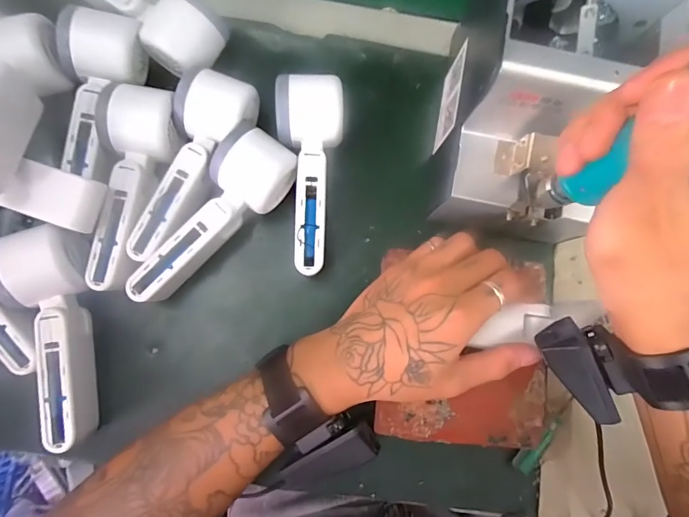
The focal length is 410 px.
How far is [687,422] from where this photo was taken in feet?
0.748

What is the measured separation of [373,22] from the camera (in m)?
0.395

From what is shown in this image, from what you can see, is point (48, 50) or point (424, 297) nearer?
point (424, 297)

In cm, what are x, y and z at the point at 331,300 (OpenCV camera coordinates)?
(-1.2, 3.8, 37.2)

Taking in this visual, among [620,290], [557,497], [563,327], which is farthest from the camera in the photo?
[557,497]

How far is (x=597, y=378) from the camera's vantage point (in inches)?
10.07

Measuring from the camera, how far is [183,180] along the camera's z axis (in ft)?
1.065

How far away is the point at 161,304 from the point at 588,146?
326mm

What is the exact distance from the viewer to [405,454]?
0.341 metres

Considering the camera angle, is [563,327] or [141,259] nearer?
[563,327]

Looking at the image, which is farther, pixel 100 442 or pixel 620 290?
pixel 100 442

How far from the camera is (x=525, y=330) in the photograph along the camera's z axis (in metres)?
0.307

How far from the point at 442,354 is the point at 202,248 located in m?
0.199

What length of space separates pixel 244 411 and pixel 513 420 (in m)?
0.202

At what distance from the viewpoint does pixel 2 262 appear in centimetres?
29.7

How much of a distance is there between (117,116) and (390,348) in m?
0.279

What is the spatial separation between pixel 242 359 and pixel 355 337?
130mm

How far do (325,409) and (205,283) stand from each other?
0.534ft

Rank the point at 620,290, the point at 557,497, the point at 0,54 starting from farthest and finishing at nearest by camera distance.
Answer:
the point at 557,497, the point at 0,54, the point at 620,290

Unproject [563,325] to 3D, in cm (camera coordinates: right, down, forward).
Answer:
(14.5, 4.4, 27.1)

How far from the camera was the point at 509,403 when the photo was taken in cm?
31.5

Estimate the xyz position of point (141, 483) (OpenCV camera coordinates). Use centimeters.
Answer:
(-13.4, 14.8, 26.9)

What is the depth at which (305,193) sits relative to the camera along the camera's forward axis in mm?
331
